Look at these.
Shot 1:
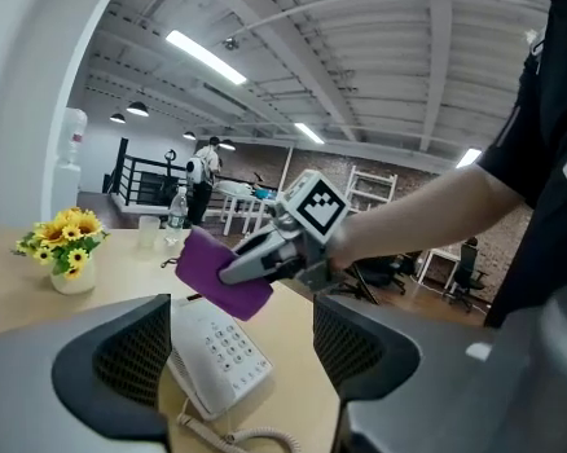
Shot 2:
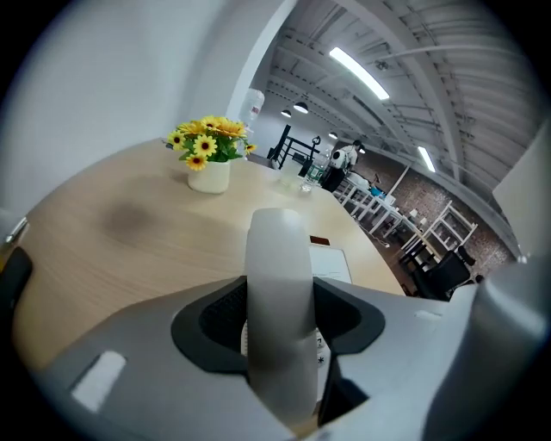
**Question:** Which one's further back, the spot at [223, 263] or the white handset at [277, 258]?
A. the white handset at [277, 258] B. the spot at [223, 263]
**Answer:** B.

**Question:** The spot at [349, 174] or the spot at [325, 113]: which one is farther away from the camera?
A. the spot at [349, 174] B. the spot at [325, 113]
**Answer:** B.

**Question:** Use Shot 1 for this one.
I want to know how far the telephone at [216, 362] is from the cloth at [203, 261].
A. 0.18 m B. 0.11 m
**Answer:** A.

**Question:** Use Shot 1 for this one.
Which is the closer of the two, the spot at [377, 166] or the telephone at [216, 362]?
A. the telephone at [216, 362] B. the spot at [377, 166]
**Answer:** A.

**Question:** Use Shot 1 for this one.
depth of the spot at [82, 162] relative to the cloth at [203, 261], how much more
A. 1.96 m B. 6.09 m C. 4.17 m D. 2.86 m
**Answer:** D.

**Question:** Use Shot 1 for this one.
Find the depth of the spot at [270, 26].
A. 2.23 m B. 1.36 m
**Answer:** B.

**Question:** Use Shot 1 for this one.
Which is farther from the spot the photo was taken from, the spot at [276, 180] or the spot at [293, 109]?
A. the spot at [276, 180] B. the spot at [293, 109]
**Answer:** A.

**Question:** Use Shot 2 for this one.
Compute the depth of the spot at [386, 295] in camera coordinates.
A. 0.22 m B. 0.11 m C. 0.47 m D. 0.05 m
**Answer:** D.

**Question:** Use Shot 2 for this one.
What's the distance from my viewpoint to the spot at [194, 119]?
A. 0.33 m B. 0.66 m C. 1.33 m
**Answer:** B.

